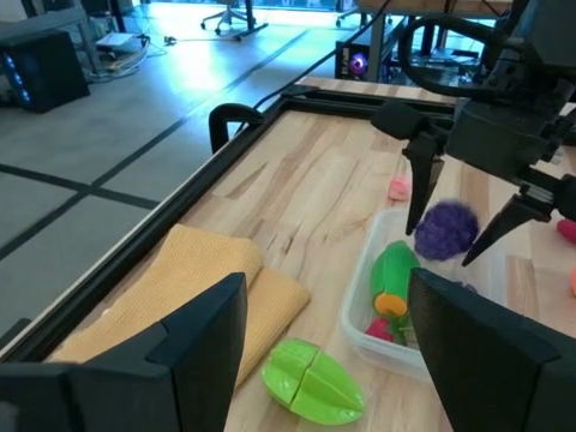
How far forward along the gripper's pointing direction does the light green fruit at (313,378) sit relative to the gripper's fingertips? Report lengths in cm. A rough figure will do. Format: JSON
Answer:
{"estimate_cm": 13}
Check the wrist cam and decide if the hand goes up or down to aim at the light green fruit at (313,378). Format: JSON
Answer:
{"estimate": "down"}
